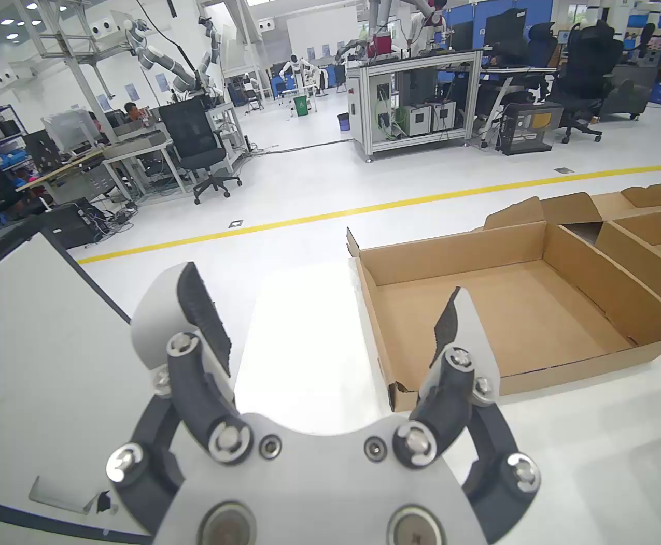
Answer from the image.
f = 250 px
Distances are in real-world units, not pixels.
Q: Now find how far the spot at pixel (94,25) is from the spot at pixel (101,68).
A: approx 81.2 centimetres
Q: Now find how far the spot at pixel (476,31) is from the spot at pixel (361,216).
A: approx 277.4 centimetres
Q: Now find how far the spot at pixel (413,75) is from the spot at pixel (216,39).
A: approx 308.5 centimetres
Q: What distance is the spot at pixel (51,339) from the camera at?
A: Its depth is about 35.3 centimetres.
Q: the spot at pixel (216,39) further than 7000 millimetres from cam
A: No.
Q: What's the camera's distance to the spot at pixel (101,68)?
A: Somewhere near 347.6 centimetres.
